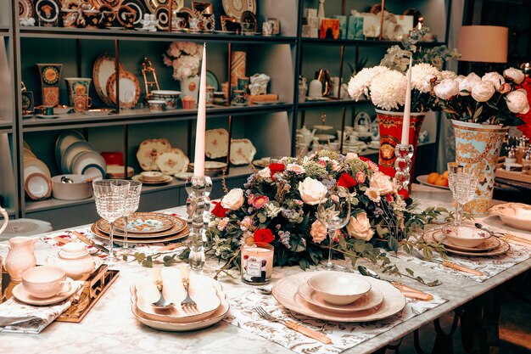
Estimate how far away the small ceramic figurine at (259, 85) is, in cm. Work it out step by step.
Opposite edges: (249, 80), (270, 80)
Real size ≈ 13.6 cm
Size in the image = 270 - 249 = 21 px
Focal length ≈ 640 px
Depth = focal length · real size / size in the image = 640 · 13.6 / 21 = 414.5 cm
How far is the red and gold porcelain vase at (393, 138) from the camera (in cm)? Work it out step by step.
Opposite edges: (411, 112), (411, 177)
Real size ≈ 24.5 cm
Size in the image = 177 - 112 = 65 px
Depth = focal length · real size / size in the image = 640 · 24.5 / 65 = 241.2 cm
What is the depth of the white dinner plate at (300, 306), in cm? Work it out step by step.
Opposite edges: (272, 288), (406, 305)
Real size ≈ 29.9 cm
Size in the image = √((406 - 272)² + (305 - 288)²) = 135 px
Depth = focal length · real size / size in the image = 640 · 29.9 / 135 = 141.7 cm
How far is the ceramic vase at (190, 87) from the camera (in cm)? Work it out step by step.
Opposite edges: (196, 75), (196, 102)
Real size ≈ 16.6 cm
Size in the image = 102 - 75 = 27 px
Depth = focal length · real size / size in the image = 640 · 16.6 / 27 = 393.5 cm
